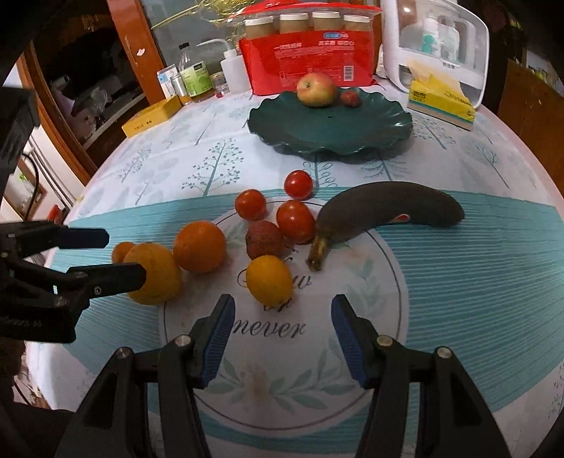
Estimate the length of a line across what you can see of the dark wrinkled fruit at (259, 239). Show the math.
True span ≈ 2.9 cm
Opposite edges: (245, 241), (283, 237)
Apparent span = sqrt((283 - 245)^2 + (241 - 237)^2) = 38 px
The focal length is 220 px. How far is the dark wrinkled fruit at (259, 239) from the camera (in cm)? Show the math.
Distance from the camera = focal length * true span / apparent span = 220 * 2.9 / 38 = 16.8 cm
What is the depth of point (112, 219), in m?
0.26
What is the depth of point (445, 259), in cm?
14.6
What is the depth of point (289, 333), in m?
0.14
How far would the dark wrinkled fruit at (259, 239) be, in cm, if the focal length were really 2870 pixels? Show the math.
Distance from the camera = focal length * true span / apparent span = 2870 * 2.9 / 38 = 219.0 cm
